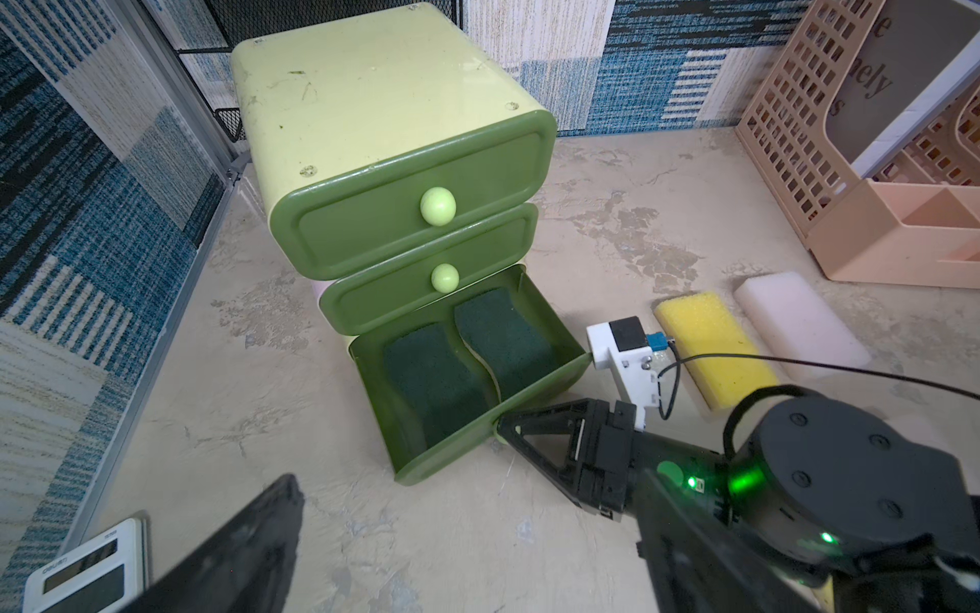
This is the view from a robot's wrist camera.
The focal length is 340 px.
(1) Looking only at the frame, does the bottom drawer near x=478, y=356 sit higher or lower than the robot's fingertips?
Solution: Higher.
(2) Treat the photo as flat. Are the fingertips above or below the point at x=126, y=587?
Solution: Above.
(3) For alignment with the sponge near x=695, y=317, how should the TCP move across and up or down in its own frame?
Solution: 24.6 centimetres right, 10.1 centimetres down.
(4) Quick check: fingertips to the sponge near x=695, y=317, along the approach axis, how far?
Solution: 26.7 centimetres.
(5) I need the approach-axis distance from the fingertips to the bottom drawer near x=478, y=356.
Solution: 23.1 centimetres.
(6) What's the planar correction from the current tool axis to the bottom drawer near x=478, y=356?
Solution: 0.3 centimetres right, 12.3 centimetres down.
